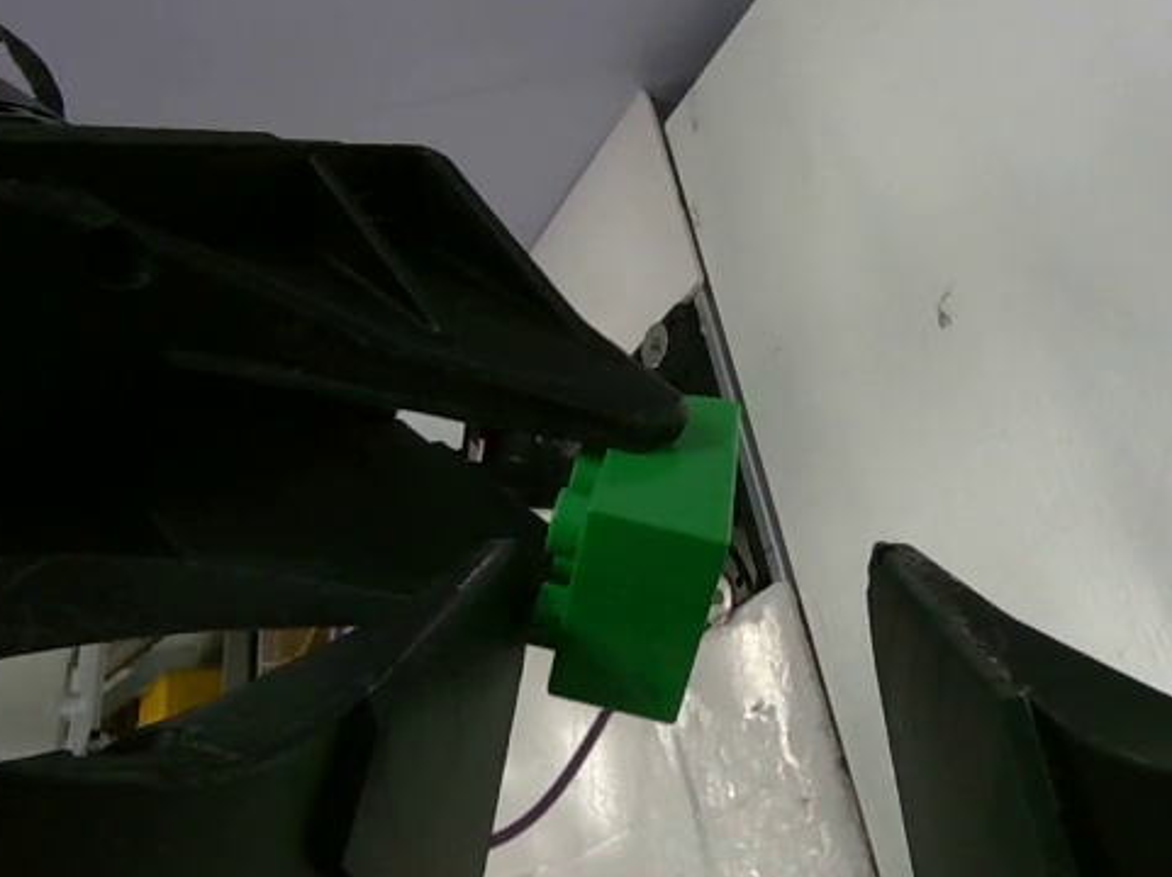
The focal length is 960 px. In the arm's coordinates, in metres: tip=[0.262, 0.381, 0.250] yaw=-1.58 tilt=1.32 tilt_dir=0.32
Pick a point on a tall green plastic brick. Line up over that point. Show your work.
Tall green plastic brick: pixel (642, 520)
Where the gripper would land: (696, 559)
Offset right in the image ≈ 0.017 m (as if seen from straight overhead; perspective puts the point's pixel left of the landing spot)
Offset up in the image ≈ 0.001 m
Image right, in the arm's axes = (cos(yaw), sin(yaw)) = (cos(-1.58), sin(-1.58)) = (-0.009, -1.000)
Image up, in the arm's axes = (-sin(yaw), cos(yaw)) = (1.000, -0.009)
Move = offset right · image right + offset up · image up = 0.017 · (-0.009, -1.000) + 0.001 · (1.000, -0.009) = (0.001, -0.017) m
Goal = tip + move = (0.262, 0.381) + (0.001, -0.017) = (0.263, 0.364) m
Length of the move = √(0.001² + (-0.017)²) = 0.017 m
Lined up before the move (within 0.02 m)? 0.017 < 0.02, so yes
